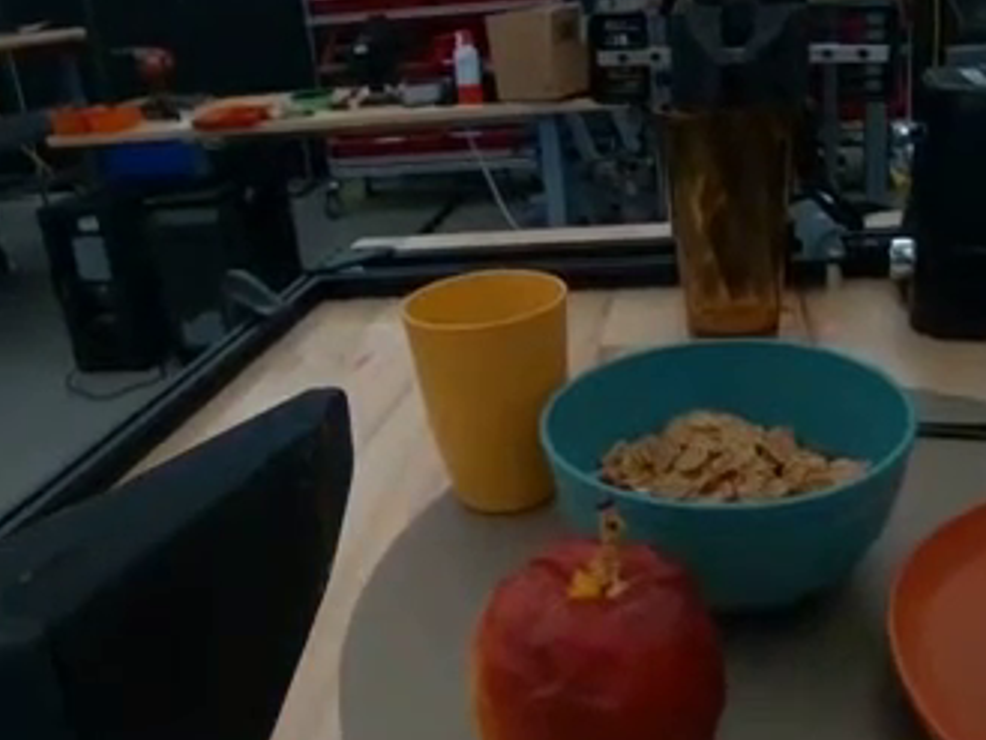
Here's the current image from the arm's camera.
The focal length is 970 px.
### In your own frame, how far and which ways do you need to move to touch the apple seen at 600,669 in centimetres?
Move 1.3 cm to the left, 13.0 cm down and 10.8 cm forward.

